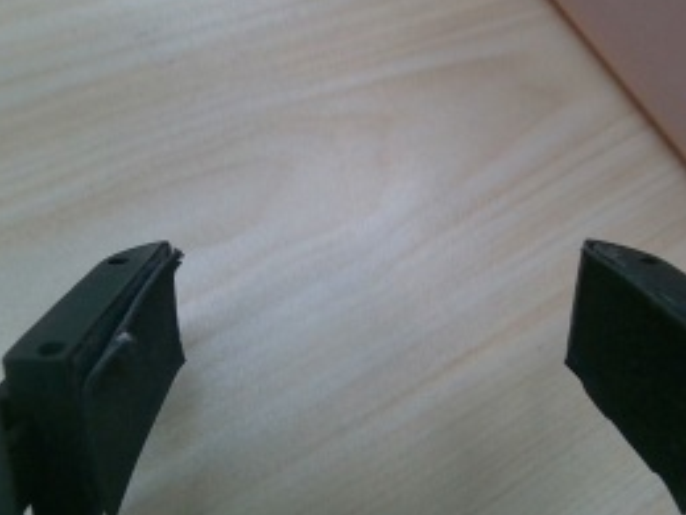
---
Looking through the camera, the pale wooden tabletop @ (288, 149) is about 14.3 cm away.
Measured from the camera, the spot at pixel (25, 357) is 6.4 cm away.
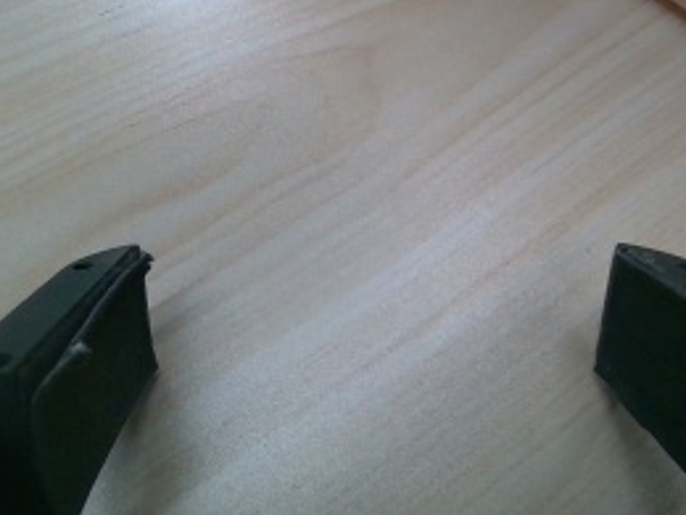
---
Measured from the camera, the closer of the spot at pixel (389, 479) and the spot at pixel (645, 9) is the spot at pixel (389, 479).
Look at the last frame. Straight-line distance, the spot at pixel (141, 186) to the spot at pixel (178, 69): 3.3 cm.
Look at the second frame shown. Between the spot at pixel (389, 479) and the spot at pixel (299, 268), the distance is 4.1 cm.
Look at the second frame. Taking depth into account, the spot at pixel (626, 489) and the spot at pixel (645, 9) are 12.0 cm apart.
